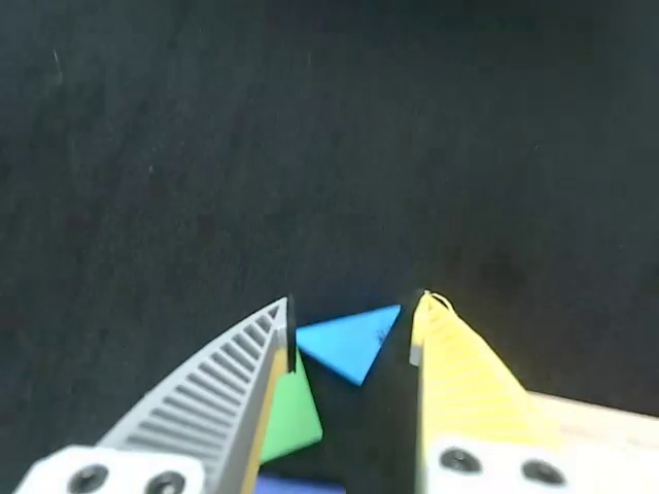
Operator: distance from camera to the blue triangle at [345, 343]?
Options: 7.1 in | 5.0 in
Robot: 7.1 in
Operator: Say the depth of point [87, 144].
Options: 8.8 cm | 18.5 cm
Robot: 18.5 cm
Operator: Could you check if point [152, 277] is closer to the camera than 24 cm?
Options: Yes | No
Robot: Yes
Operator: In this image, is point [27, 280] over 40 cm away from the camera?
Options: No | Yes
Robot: No
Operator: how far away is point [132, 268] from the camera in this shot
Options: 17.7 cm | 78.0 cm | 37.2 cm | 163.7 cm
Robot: 17.7 cm
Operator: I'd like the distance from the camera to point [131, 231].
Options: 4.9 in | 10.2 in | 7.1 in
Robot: 7.1 in
